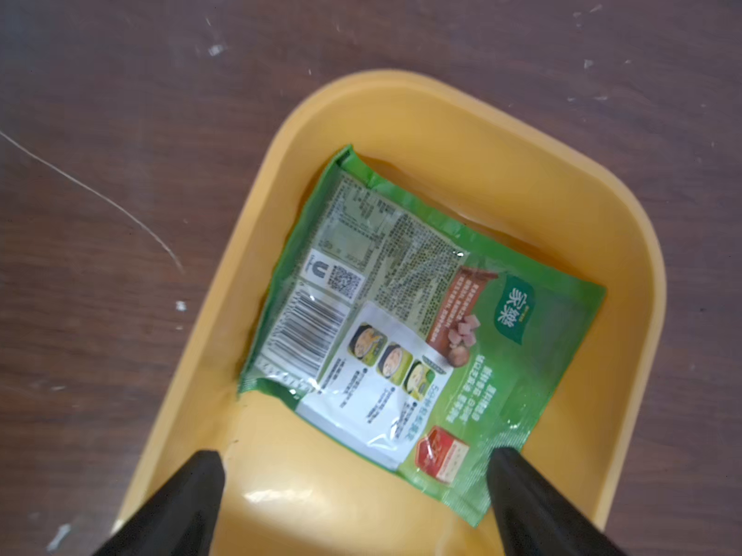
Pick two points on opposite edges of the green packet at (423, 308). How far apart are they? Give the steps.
Real span: about 12.9 cm
Opposite edges: (346, 446), (468, 228)
Span in pixels = sqrt((468 - 346)^2 + (446 - 228)^2) = 250 px
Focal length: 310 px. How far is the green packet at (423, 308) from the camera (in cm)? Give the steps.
Depth = focal length * real span / span in pixels = 310 * 12.9 / 250 = 16.0 cm
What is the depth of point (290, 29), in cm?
18.7
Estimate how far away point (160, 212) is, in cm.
17.4
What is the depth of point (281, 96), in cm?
18.4
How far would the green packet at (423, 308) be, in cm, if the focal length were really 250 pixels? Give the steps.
Depth = focal length * real span / span in pixels = 250 * 12.9 / 250 = 12.9 cm
